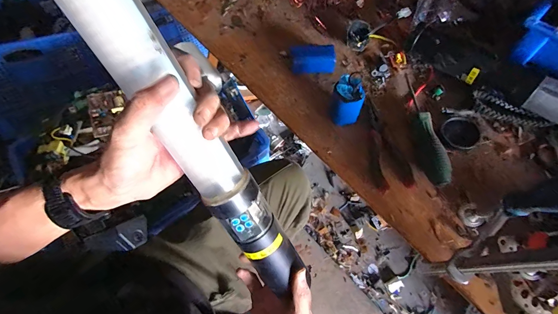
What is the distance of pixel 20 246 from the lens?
31.3 cm

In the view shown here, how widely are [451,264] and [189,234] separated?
1.354 feet

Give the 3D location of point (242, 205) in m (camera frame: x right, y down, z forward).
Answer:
(-0.035, 0.046, 0.283)

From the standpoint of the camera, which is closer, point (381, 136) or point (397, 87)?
point (381, 136)

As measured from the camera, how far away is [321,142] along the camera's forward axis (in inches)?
17.63

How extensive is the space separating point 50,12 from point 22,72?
550mm

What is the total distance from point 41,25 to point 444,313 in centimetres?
209.7

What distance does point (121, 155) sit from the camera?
23.4 cm

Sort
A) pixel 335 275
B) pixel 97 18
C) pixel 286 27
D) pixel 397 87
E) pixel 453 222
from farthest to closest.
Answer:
pixel 335 275 > pixel 286 27 > pixel 397 87 > pixel 453 222 > pixel 97 18

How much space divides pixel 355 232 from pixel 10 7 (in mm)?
1809

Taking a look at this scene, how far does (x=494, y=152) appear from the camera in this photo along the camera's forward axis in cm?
42.3

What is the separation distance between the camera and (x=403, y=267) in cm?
105.2

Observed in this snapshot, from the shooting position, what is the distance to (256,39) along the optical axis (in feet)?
1.720

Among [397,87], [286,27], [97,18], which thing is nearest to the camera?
[97,18]

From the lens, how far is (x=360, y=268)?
105.1 centimetres

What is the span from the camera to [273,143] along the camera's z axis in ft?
4.145

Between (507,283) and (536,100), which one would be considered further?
(536,100)

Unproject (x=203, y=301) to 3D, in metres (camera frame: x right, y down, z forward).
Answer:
(-0.131, 0.249, 0.515)

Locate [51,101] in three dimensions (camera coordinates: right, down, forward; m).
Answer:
(-0.929, -0.228, 1.218)

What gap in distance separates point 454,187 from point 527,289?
149 millimetres

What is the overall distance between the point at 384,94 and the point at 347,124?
8.6 centimetres

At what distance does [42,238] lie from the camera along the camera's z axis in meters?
0.318

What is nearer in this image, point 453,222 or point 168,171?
point 168,171
